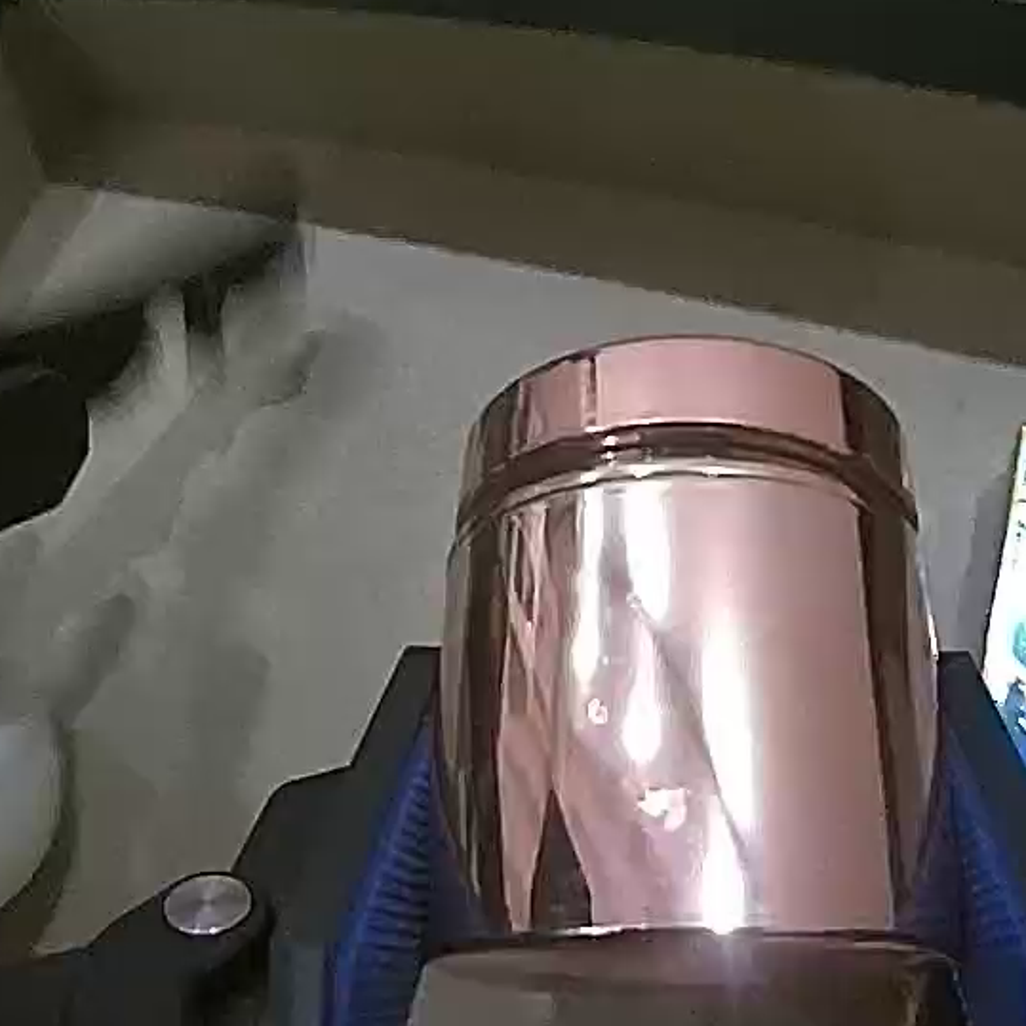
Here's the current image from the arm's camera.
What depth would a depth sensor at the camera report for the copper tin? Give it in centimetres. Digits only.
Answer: 8.7
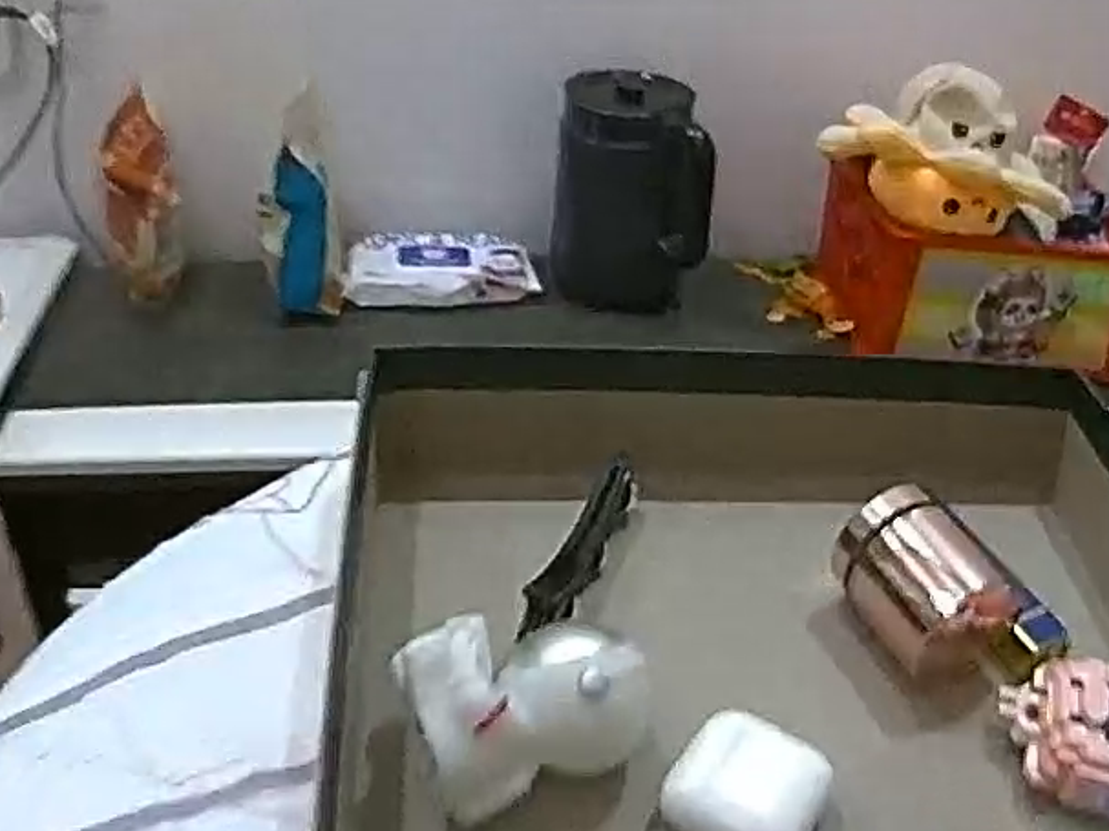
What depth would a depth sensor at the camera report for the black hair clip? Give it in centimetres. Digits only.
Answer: 37.4
